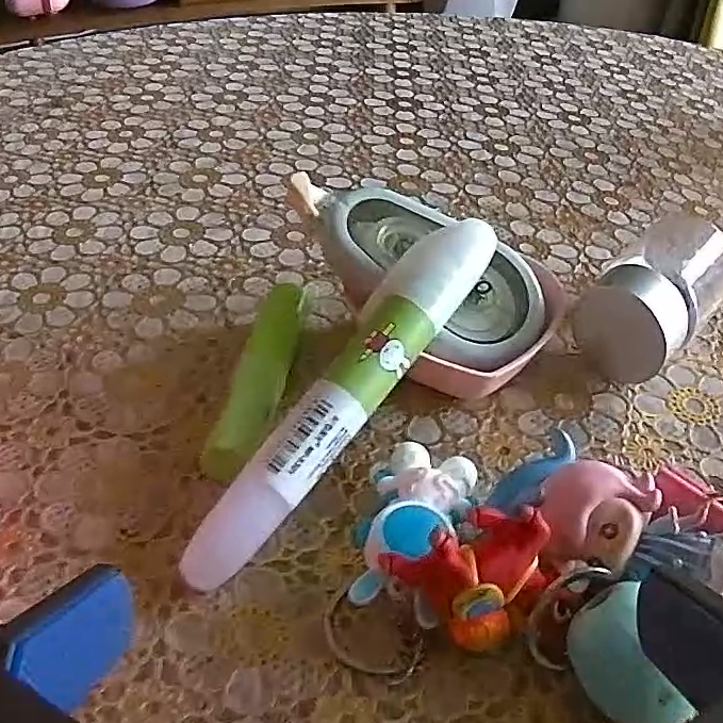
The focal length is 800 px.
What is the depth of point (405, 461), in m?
0.225
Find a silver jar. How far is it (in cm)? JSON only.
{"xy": [652, 301], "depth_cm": 24.9}
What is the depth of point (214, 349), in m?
0.275
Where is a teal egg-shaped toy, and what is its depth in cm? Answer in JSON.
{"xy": [620, 674], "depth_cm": 17.3}
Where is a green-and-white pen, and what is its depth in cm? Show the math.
Pixel: (343, 397)
Opposite edges: (311, 384), (363, 425)
Span in pixels = sqrt((363 - 311)^2 + (425 - 384)^2) = 66 px
Physical span ≈ 1.8 cm
Depth = focal length * physical span / span in pixels = 800 * 1.8 / 66 = 21.8 cm
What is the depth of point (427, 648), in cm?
19.8
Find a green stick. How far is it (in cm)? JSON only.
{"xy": [252, 381], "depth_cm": 24.2}
